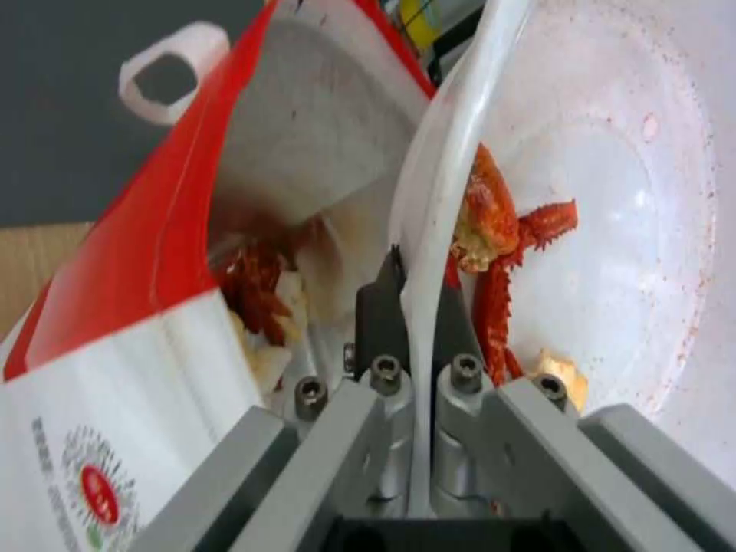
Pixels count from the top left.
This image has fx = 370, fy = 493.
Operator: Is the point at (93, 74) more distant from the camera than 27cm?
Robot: yes
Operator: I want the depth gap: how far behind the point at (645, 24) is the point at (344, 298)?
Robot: 24.9cm
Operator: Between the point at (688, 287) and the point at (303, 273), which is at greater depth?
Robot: the point at (303, 273)
